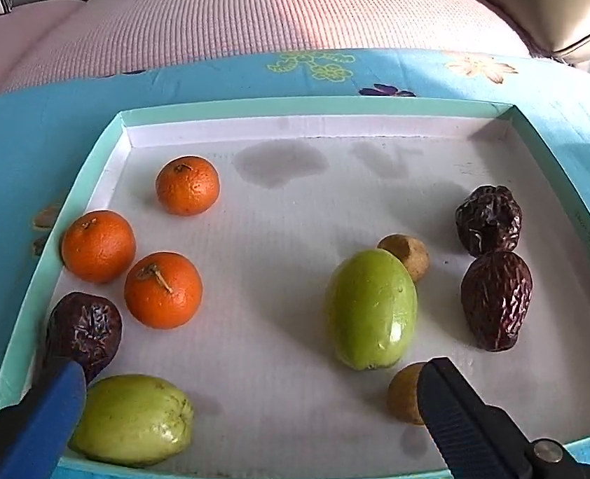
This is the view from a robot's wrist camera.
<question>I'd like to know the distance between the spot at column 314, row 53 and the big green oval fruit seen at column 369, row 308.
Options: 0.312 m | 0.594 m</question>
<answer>0.312 m</answer>
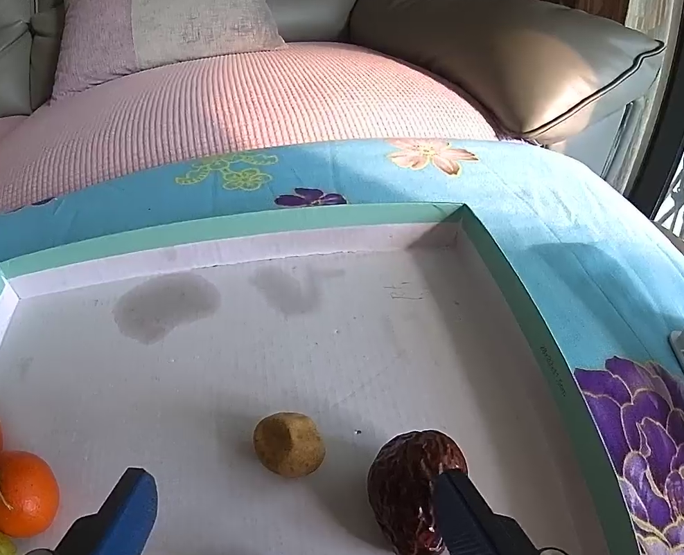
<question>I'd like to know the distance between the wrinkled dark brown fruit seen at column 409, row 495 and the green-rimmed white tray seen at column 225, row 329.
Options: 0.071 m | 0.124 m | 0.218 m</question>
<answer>0.124 m</answer>
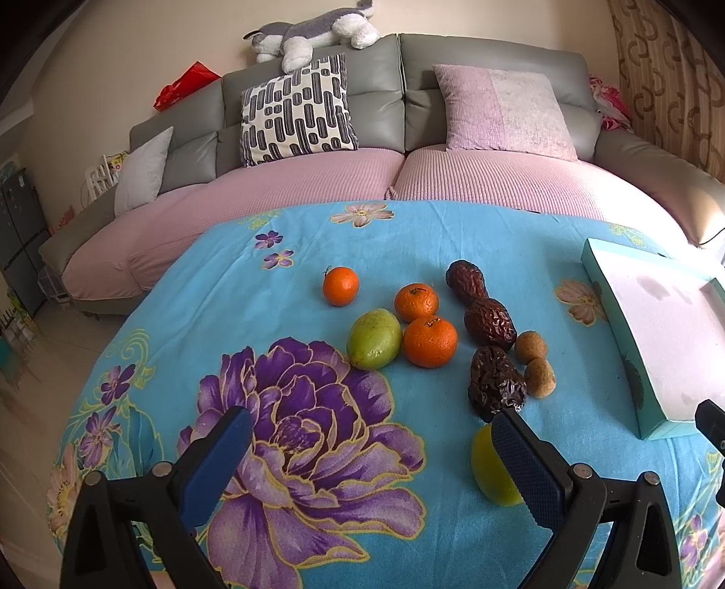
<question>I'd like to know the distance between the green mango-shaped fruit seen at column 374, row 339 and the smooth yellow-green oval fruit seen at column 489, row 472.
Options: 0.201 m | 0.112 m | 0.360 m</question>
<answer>0.112 m</answer>
